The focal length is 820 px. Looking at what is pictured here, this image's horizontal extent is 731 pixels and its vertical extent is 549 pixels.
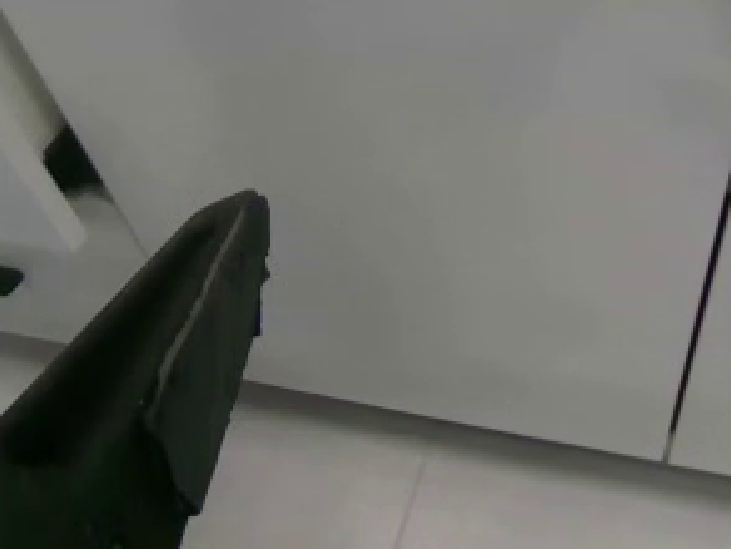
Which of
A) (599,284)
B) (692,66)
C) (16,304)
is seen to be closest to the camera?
(692,66)

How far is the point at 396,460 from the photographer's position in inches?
30.64

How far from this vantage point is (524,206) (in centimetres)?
46.1

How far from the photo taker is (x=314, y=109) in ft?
1.473

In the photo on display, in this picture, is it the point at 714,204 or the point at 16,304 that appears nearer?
the point at 714,204

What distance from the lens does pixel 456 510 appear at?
739 mm

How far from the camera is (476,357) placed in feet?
2.031

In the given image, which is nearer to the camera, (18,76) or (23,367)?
(18,76)

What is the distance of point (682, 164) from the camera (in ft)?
1.301

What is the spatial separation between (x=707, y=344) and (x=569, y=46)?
254mm

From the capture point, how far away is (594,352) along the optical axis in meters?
0.565

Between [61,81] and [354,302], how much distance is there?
0.761 feet

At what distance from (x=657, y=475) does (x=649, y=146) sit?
425 millimetres

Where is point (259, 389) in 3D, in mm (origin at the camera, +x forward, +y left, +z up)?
(852, 100, -113)

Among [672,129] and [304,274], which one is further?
[304,274]

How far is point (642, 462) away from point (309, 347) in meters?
0.319

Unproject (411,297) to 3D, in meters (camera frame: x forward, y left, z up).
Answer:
(0.574, -0.034, -0.016)

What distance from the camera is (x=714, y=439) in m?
0.617

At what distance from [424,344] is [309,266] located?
108 millimetres

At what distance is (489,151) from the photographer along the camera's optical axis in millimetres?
433

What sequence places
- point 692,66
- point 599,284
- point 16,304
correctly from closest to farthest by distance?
point 692,66, point 599,284, point 16,304

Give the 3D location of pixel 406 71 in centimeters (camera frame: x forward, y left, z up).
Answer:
(40.5, -2.1, 10.0)

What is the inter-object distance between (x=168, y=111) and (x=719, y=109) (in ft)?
0.993
